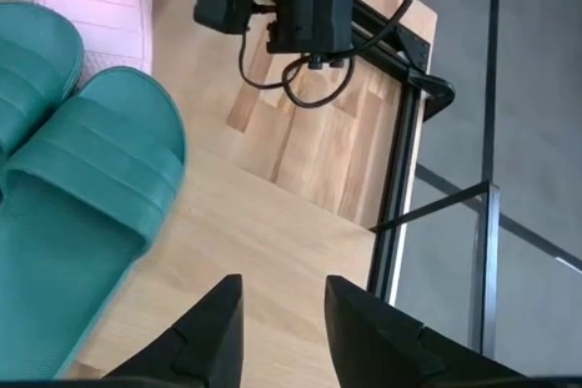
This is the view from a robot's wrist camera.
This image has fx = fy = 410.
Measured at the fingertips, my distance to the teal slides located at x=71, y=213 is 0.22 m.
